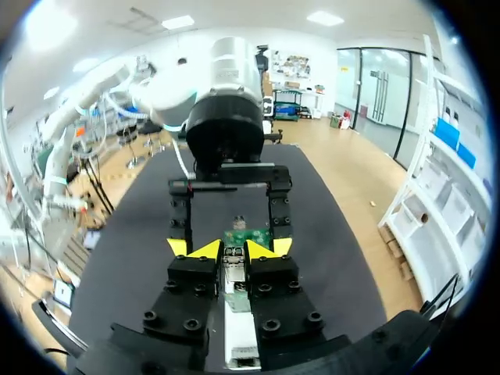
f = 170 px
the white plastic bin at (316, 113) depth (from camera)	3.840 m
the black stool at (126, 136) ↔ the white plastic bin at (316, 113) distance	4.356 m
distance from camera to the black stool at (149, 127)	2.106 m
